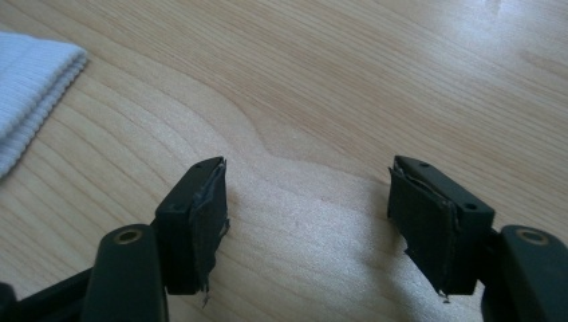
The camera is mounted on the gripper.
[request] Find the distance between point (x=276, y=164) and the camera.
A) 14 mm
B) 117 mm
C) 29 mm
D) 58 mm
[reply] B) 117 mm
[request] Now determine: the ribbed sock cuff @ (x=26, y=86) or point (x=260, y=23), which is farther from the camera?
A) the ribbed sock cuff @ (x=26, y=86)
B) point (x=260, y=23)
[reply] B) point (x=260, y=23)
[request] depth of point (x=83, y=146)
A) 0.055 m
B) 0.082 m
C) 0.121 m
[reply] C) 0.121 m
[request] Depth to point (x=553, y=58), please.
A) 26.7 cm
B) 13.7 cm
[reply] B) 13.7 cm
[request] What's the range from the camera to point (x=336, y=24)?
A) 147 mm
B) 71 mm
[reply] A) 147 mm
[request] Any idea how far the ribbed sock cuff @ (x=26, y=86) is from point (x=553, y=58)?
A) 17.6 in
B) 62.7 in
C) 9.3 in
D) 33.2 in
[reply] C) 9.3 in
